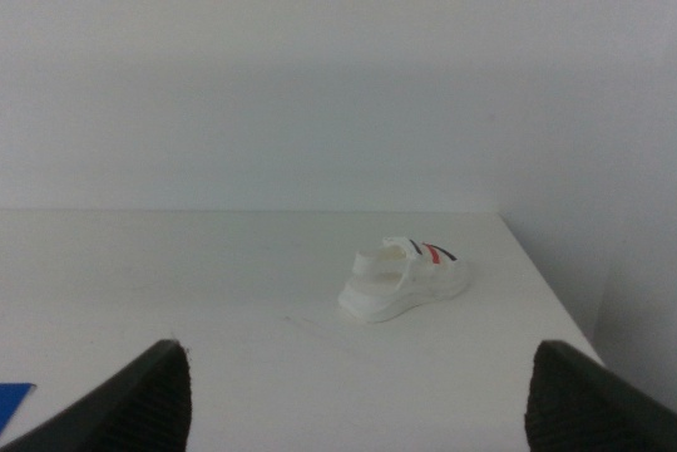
What's the z-distance of the shoe at (410, 275) from the camera?
(A) 33.8 inches (B) 9.6 inches (C) 18.0 inches
(C)
Looking at the shoe at (410, 275), how wide is it?
(A) 2.4 inches (B) 3.7 inches
(A)
How long is the shoe at (410, 275) physically?
(A) 4.0 inches (B) 2.4 inches
(A)
